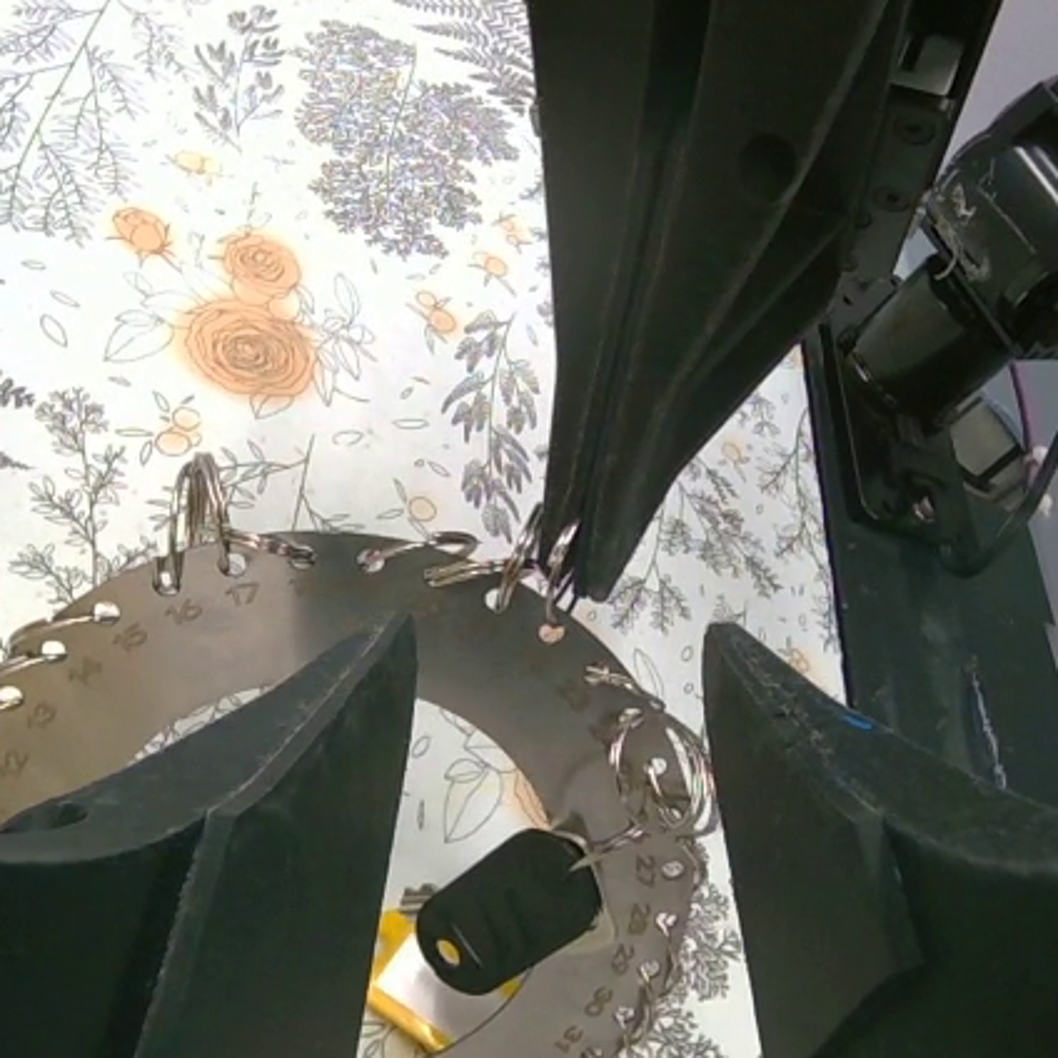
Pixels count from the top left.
the black-capped key size along longest axis: 35 mm.
